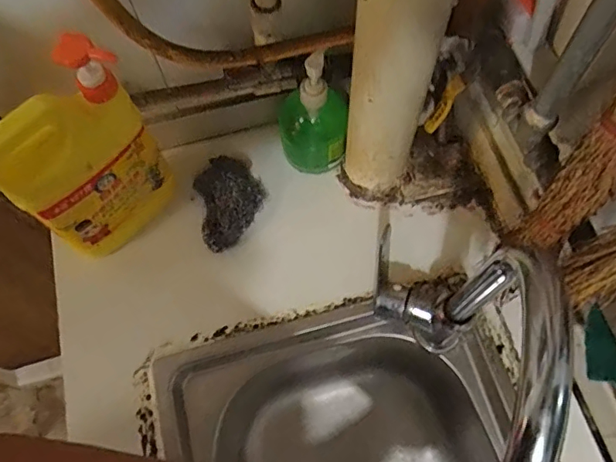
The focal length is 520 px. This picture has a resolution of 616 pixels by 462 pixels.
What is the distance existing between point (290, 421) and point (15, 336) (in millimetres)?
739

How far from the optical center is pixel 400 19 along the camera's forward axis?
0.385 m

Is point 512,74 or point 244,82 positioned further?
point 244,82

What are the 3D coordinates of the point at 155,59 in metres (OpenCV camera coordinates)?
(-0.165, -0.186, 0.565)

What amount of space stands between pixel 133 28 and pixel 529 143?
336 mm

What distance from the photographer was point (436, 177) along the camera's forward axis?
645mm

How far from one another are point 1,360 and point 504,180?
1.180 meters

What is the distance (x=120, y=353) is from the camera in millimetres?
675

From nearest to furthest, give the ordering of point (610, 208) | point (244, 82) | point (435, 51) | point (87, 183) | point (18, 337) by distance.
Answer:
point (610, 208), point (435, 51), point (87, 183), point (244, 82), point (18, 337)

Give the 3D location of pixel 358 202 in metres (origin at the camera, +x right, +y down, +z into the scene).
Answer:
(0.063, -0.036, 0.652)

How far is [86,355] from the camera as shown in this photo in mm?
661

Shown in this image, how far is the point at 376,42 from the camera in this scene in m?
0.419

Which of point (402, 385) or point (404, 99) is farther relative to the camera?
point (402, 385)

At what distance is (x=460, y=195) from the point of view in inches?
25.22

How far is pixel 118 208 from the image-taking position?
566 millimetres

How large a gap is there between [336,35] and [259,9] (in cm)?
7.6

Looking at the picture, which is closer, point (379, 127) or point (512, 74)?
point (512, 74)

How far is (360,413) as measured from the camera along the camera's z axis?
27.47 inches

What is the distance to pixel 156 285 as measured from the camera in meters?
0.667

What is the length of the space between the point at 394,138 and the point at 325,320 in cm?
21.7

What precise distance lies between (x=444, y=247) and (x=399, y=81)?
246 mm

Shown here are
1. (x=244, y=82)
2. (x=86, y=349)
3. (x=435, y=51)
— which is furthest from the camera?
(x=86, y=349)

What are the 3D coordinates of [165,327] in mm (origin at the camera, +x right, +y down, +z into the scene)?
(-188, 127, 684)
